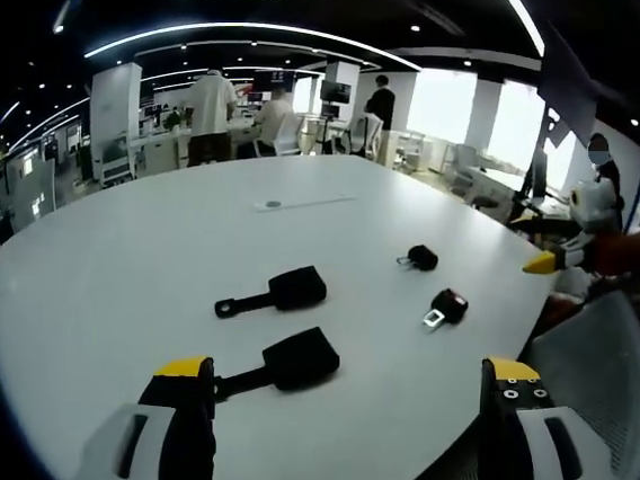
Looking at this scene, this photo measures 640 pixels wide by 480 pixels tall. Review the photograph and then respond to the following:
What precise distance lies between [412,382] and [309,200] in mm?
535

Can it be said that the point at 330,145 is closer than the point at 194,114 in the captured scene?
No

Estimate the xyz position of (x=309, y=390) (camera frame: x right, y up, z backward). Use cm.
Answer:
(-1.5, -15.9, -21.8)

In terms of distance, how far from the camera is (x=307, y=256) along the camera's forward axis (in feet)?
1.416

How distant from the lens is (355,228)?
0.537 metres

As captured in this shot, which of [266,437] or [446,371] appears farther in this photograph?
[446,371]

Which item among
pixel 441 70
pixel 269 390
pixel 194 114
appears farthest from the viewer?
pixel 441 70

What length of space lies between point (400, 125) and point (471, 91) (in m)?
1.935

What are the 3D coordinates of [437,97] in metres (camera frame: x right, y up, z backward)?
(2.441, 3.118, -4.022)

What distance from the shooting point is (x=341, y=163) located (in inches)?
43.23

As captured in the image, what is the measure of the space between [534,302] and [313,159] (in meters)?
1.058

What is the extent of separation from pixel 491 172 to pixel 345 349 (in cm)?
262.6

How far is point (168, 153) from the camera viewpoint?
100.60 inches

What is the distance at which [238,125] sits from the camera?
277.7 centimetres

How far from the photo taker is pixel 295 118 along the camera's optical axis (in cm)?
259.8

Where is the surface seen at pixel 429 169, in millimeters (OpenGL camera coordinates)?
(2137, 1411, -4211)

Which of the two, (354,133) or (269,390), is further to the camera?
(354,133)

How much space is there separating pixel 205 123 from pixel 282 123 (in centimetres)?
89.9

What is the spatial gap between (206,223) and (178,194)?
267mm

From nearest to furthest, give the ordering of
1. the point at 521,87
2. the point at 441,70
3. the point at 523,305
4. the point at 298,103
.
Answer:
the point at 523,305 < the point at 521,87 < the point at 441,70 < the point at 298,103

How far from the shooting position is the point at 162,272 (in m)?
0.353

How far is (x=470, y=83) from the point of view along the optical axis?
3.316m

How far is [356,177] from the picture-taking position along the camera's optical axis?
0.909m
